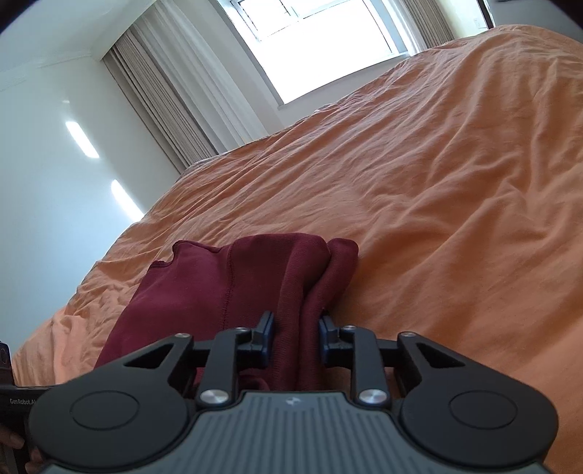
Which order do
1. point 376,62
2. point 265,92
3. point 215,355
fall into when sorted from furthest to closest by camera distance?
point 265,92 → point 376,62 → point 215,355

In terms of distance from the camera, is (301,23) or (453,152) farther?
(301,23)

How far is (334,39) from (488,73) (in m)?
2.89

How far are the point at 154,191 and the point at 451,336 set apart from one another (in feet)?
8.90

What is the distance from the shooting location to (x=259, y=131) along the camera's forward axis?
7.949 feet

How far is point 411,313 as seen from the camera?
13.5 centimetres

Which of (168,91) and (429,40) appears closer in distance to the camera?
(429,40)

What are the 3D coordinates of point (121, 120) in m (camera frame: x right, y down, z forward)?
(-1.734, -1.345, 2.066)

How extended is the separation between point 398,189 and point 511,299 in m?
0.15

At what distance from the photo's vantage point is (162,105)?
2.26 m

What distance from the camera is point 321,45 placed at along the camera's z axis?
2.29m

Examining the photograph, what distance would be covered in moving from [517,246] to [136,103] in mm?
3219

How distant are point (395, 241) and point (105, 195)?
2.34 meters

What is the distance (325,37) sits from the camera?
7.346ft

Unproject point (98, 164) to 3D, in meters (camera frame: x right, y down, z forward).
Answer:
(-1.671, -0.762, 1.771)

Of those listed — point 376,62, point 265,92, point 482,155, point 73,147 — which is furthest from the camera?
point 265,92

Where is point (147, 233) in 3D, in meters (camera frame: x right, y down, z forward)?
(-0.391, -0.056, 0.645)

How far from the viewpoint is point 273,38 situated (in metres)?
2.29

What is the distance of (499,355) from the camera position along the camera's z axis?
0.301 ft

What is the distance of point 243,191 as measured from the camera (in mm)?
442

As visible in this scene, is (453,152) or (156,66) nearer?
(453,152)

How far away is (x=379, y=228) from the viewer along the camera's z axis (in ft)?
0.65

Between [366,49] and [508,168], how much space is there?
121.62 inches
